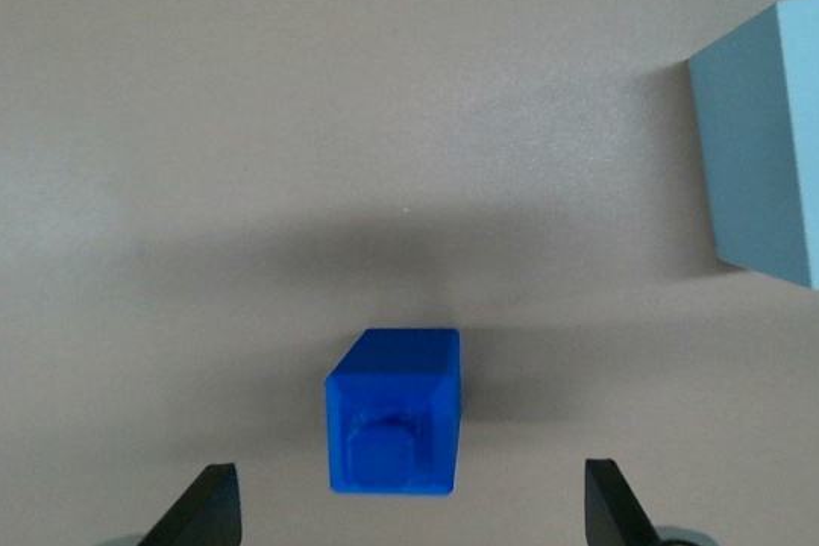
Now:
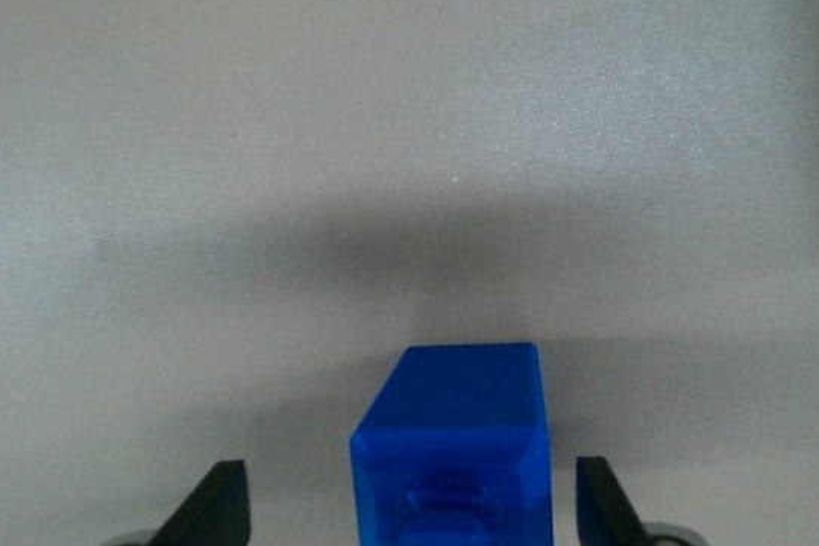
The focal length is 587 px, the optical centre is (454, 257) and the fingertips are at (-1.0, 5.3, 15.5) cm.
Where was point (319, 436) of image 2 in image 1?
[299, 392]
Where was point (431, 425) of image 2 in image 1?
[379, 372]
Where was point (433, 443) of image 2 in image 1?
[380, 383]
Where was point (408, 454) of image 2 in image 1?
[364, 389]
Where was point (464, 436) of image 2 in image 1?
[400, 378]
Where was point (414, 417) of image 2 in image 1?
[369, 368]
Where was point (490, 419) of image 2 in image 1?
[418, 370]
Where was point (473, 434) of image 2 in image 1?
[406, 377]
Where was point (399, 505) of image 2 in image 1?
[355, 421]
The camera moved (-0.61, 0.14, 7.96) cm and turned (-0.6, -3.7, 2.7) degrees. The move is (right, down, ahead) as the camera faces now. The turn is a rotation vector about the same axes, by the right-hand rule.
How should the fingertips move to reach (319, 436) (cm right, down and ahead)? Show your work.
Match in image 1: (299, 392)
Lens distortion: small
Without the rotation = (299, 392) rotated by (0.6, 3.7, -2.7) degrees = (345, 390)
Parallax in y = 390 - 436 = -46 px
Pixels from centre = 390 - 257 = 133 px
Depth = (focal length · move down - pixels from centre · move ahead) / parallax = (587 · 0.14 - 133 · 7.96) / (-46) = (82.18 - 1058.68) / (-46) = -976.5 / (-46) = 21.2 cm
Right of the camera = (x - centre x) · depth / focal length = (319 - 454) · 21.2 / 587 = -4.9 cm
Down from the camera = (y - centre y) · depth / focal length = (436 - 257) · 21.2 / 587 = 6.5 cm
Offset = (right, down, depth) - fingertips = (-4.9, 6.5, 21.2) - (-1.0, 5.3, 15.5) = (-3.9, 1.2, 5.7) cm
Between the fingers? no
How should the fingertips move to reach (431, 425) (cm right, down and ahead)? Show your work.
Match in image 1: (379, 372)
Lens distortion: small
Without the rotation = (379, 372) rotated by (0.6, 3.7, -2.7) degrees = (423, 367)
Parallax in y = 367 - 425 = -58 px
Pixels from centre = 367 - 257 = 110 px
Depth = (focal length · move down - pixels from centre · move ahead) / parallax = (587 · 0.14 - 110 · 7.96) / (-58) = (82.18 - 875.6) / (-58) = -793.42 / (-58) = 13.7 cm
Right of the camera = (x - centre x) · depth / focal length = (431 - 454) · 13.7 / 587 = -0.5 cm
Down from the camera = (y - centre y) · depth / focal length = (425 - 257) · 13.7 / 587 = 3.9 cm
Offset = (right, down, depth) - fingertips = (-0.5, 3.9, 13.7) - (-1.0, 5.3, 15.5) = (0.5, -1.4, -1.8) cm
Between the fingers? maybe
